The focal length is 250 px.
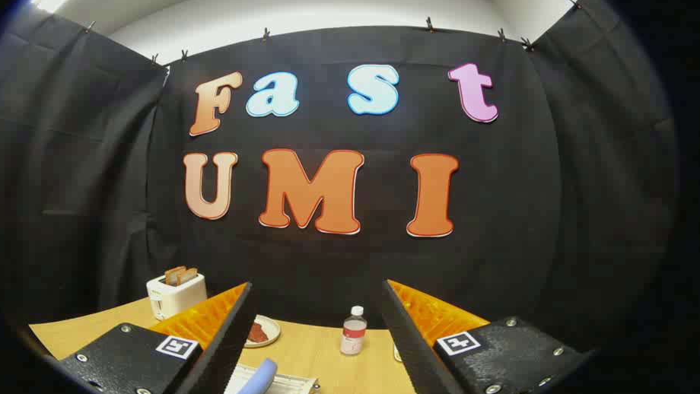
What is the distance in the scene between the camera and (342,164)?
78.9cm

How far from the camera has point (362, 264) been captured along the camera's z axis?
2.531 ft

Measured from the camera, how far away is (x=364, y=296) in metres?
0.763

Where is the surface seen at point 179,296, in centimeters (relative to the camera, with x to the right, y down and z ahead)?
(-48.1, 34.9, 55.1)

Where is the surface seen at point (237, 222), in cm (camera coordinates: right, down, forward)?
(-39.8, 10.9, 81.8)

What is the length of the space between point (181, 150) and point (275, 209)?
1.746ft

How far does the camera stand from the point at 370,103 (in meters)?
0.803

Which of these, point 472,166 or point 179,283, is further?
point 472,166

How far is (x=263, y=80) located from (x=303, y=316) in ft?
3.403

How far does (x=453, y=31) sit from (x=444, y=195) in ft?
2.727

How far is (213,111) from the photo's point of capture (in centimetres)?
85.8

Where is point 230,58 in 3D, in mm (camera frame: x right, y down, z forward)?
(-526, -723, 872)

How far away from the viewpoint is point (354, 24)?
86.3 centimetres

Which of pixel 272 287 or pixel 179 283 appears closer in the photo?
pixel 179 283

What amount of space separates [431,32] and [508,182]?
0.762 meters

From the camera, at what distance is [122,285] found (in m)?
0.645

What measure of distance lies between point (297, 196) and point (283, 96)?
439 mm

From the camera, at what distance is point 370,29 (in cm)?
82.4

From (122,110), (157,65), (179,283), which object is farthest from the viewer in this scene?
(157,65)

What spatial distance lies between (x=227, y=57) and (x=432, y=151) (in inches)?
39.48

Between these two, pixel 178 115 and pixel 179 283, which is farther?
pixel 178 115

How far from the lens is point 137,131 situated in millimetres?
792

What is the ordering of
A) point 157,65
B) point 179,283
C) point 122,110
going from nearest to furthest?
point 179,283
point 122,110
point 157,65
